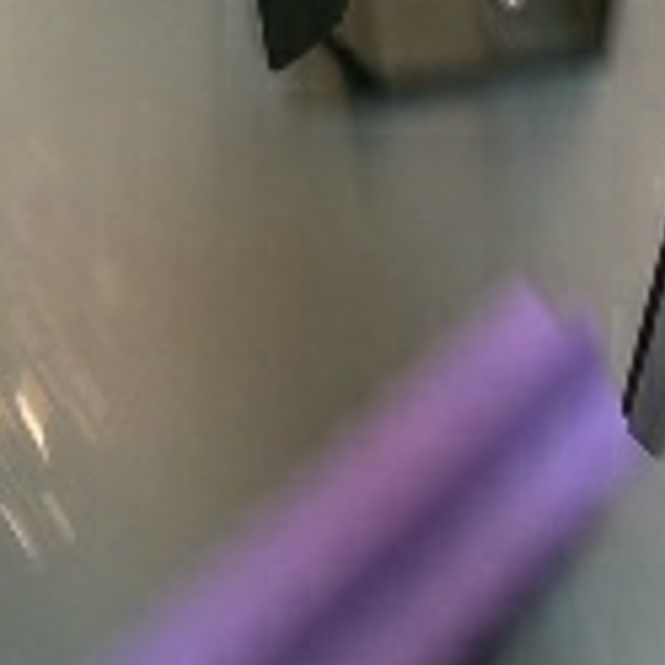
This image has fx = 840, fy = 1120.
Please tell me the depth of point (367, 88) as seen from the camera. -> 28.1 centimeters
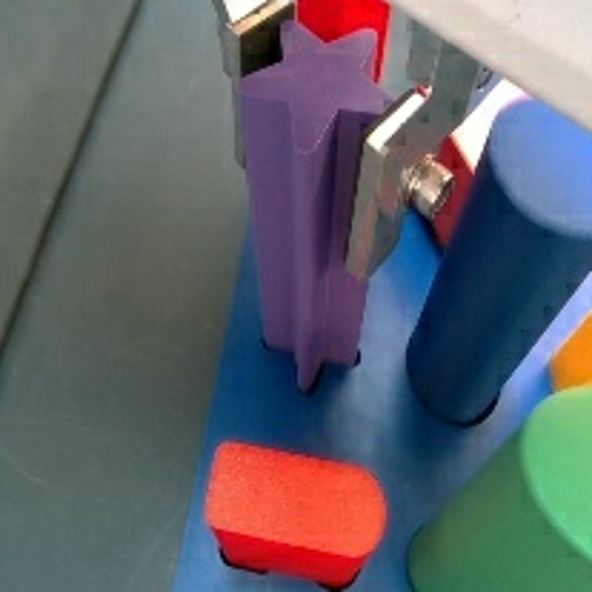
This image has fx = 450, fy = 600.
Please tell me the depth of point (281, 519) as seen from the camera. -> 13.3 centimeters
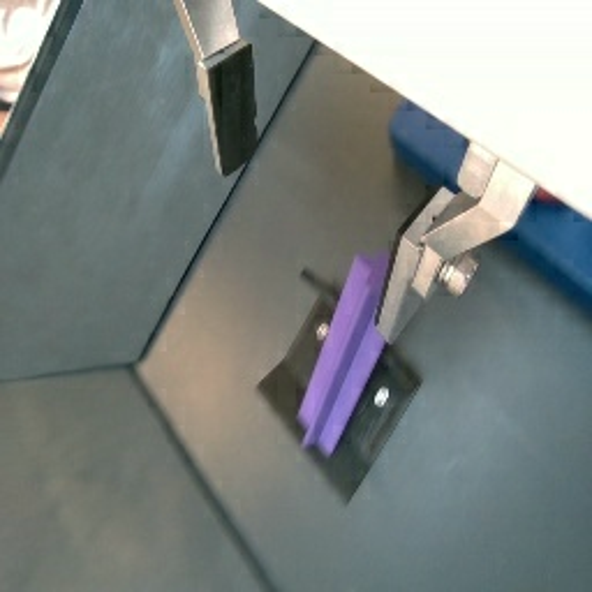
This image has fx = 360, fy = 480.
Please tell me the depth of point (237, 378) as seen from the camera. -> 41.7 centimeters
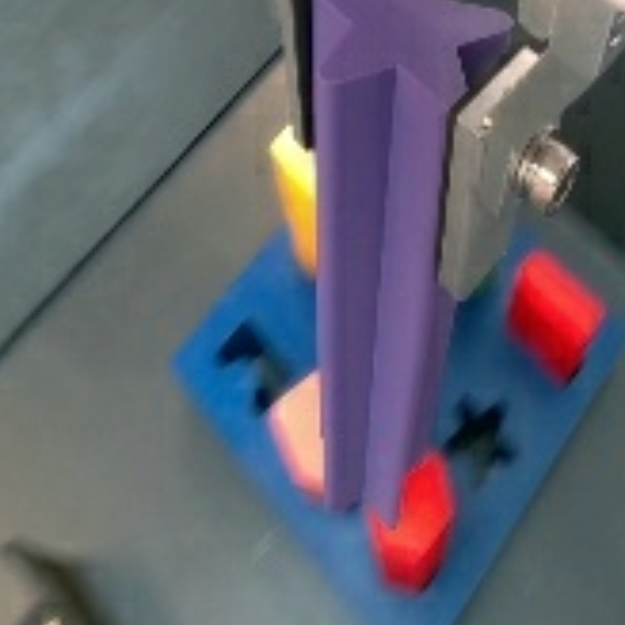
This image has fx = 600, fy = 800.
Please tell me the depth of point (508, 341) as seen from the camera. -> 39.8 centimeters
